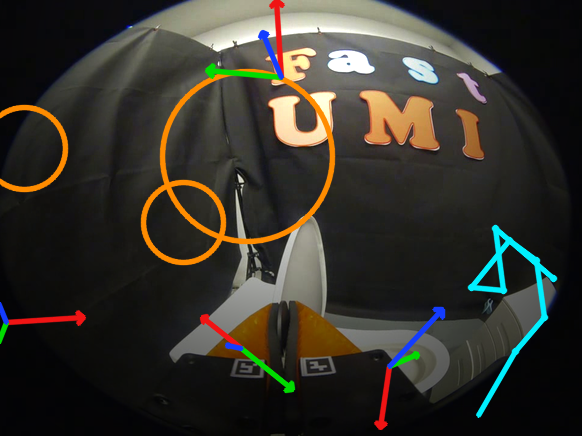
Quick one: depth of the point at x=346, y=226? Relative to the camera, the point at x=346, y=226 sits at a depth of 985 mm.
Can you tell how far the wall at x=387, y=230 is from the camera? In this image, the depth of the wall at x=387, y=230 is roughly 910 mm.
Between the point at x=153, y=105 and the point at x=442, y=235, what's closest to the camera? Of the point at x=153, y=105 and the point at x=442, y=235, the one in front from the camera's view is the point at x=153, y=105.
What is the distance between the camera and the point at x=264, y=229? The point at x=264, y=229 sits 1248 mm from the camera.
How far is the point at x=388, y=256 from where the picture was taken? The range from the camera to the point at x=388, y=256 is 945 mm.
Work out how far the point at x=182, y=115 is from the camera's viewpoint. The distance between the camera and the point at x=182, y=115 comes out to 723 mm.
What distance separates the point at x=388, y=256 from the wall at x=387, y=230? In the real scene, the point at x=388, y=256 and the wall at x=387, y=230 are separated by 169 mm, point to point.
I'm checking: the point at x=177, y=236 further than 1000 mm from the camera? no
